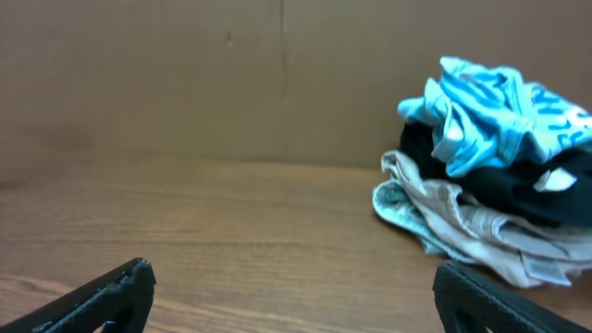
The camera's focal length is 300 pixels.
Input: What's the approach-axis offset to the sky-blue T-shirt at (489, 117) from the fingertips in mm?
Output: 246
Input: Could you work out how far sideways the hand must move to line up with the sky-blue T-shirt at (489, 117) in mm? Use signs: + is right.
Output: 212
